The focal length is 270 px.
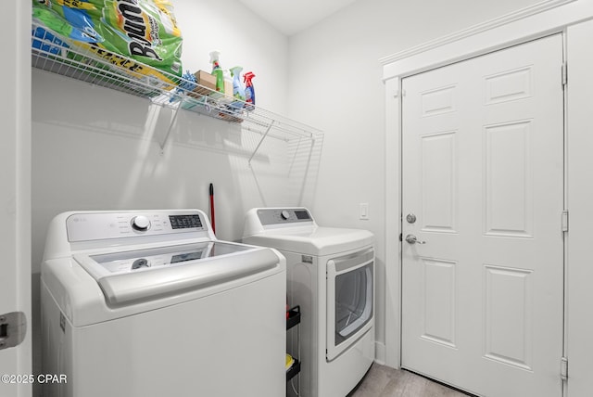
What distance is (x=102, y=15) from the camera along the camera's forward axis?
110 centimetres

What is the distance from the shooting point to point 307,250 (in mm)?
1481

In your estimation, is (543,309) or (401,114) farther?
(401,114)

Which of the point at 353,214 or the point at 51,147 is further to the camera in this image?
the point at 353,214

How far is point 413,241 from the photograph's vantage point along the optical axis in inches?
73.5

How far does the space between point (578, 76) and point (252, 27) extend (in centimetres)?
214

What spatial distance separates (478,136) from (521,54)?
47cm

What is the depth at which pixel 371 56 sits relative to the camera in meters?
2.09

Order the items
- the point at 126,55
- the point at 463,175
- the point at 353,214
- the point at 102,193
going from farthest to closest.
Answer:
1. the point at 353,214
2. the point at 463,175
3. the point at 102,193
4. the point at 126,55

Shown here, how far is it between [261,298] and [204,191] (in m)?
1.03

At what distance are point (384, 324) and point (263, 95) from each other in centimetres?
205

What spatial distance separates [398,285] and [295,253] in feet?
2.82

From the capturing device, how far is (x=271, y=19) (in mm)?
2371

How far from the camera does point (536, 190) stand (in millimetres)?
1476

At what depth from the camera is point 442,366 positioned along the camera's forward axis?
174cm

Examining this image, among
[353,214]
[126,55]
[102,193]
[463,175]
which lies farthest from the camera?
[353,214]

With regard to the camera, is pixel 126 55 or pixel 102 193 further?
pixel 102 193

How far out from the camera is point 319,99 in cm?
239

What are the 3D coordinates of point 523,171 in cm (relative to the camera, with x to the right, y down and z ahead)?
(126, -15, 152)

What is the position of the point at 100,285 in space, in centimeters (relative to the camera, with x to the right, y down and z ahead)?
(-54, 24, 75)

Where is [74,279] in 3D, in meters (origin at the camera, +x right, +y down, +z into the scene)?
(-0.63, 0.23, 0.78)

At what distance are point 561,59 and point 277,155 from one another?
1.90 m

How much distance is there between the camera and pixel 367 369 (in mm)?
1814
